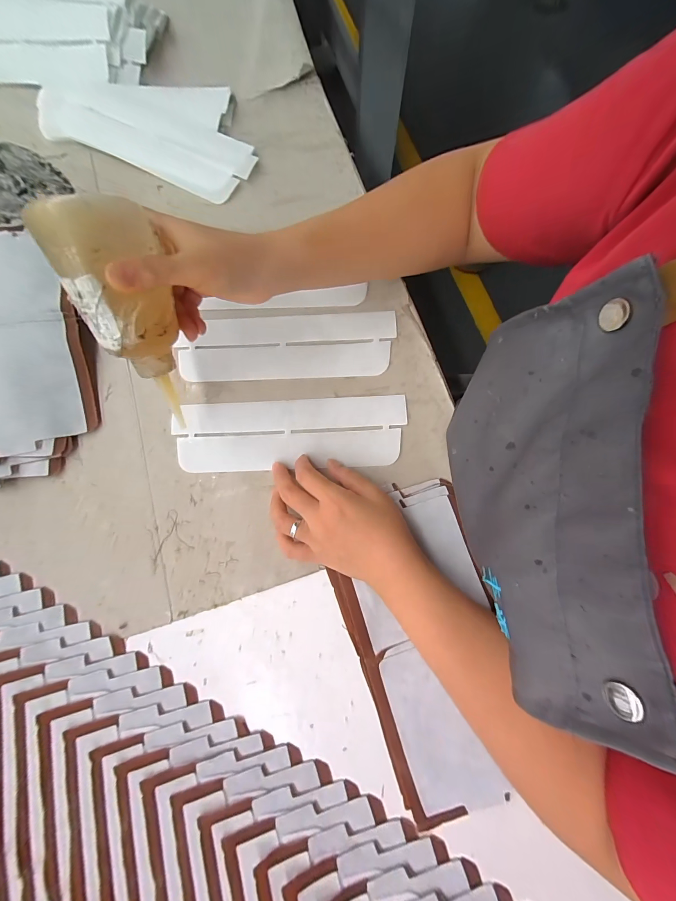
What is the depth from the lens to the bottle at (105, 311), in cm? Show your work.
Edges: (43, 198), (184, 428)
Real size across the view: about 19.4 cm
Apparent size = sqrt((184 - 43)^2 + (428 - 198)^2) = 270 px
Focal length: about 320 px
Distance from the camera = focal length * real size / apparent size = 320 * 19.4 / 270 = 23.0 cm
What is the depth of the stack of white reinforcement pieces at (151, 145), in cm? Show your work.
Edges: (41, 88), (253, 170)
Real size across the view: about 26.8 cm
Apparent size = sqrt((253 - 41)^2 + (170 - 88)^2) = 227 px
Distance from the camera = focal length * real size / apparent size = 320 * 26.8 / 227 = 37.8 cm
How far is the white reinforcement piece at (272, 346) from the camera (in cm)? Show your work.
Edges: (176, 350), (393, 340)
Real size across the view: about 22.4 cm
Apparent size = sqrt((393 - 176)^2 + (350 - 340)^2) = 217 px
Distance from the camera = focal length * real size / apparent size = 320 * 22.4 / 217 = 33.0 cm
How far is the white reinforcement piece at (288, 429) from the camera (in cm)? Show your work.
Edges: (172, 433), (407, 424)
Real size across the view: about 23.1 cm
Apparent size = sqrt((407 - 172)^2 + (433 - 424)^2) = 235 px
Distance from the camera = focal length * real size / apparent size = 320 * 23.1 / 235 = 31.5 cm
